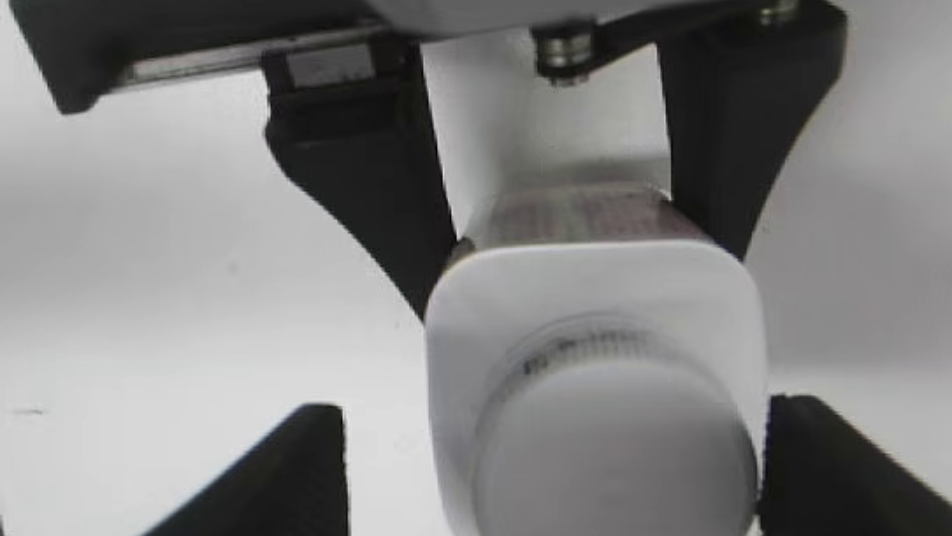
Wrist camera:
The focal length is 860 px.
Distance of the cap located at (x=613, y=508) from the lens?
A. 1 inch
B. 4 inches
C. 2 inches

B.

